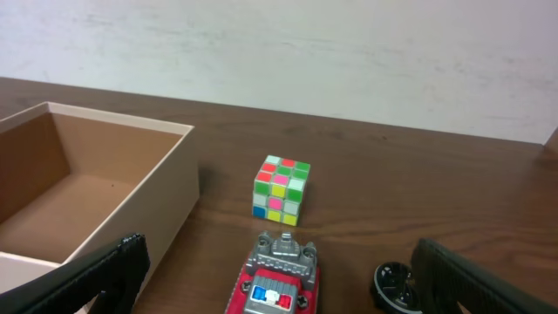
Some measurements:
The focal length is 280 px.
Query: If someone slid the multicoloured cube at 282,178 over to the toy, would it travel up or down in the frame?
Result: down
Query: If the gripper picked up the multicoloured cube at 282,178, would it bring it closer to the camera or farther from the camera to place it at the toy?
Result: closer
